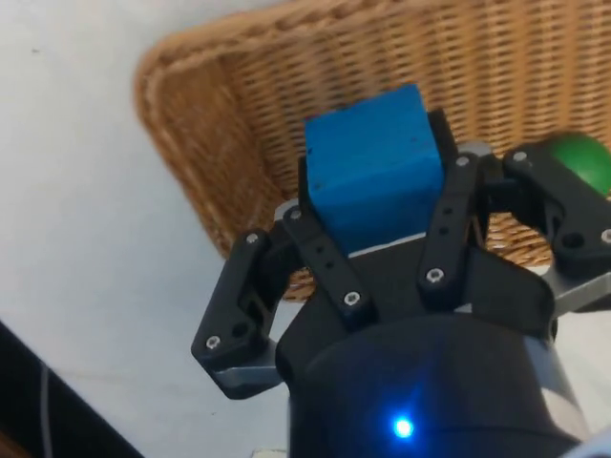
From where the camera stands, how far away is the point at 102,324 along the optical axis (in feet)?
1.642

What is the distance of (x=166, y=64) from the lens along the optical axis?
0.819ft

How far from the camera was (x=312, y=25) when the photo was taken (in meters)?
0.237

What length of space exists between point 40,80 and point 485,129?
255 mm

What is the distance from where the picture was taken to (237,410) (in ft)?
1.954

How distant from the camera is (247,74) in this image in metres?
0.310

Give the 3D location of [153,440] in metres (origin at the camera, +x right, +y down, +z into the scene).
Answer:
(-0.171, 0.223, 0.648)

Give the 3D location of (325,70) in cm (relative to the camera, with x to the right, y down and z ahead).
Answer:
(0.9, -8.9, 30.6)

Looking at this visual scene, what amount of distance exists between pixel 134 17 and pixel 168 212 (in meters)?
0.138

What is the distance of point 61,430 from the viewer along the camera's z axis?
0.784 meters

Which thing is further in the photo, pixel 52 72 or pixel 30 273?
pixel 30 273

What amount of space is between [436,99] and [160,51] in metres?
0.151

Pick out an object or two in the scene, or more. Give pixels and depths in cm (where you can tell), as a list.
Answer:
- basket weave (248, 125): 33.0 cm
- blue cube (372, 162)

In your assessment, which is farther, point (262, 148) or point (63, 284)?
point (63, 284)

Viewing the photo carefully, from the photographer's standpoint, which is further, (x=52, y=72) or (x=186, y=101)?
(x=52, y=72)

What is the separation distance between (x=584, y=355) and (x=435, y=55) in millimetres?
327

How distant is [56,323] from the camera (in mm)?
503

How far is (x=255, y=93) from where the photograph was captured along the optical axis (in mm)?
317
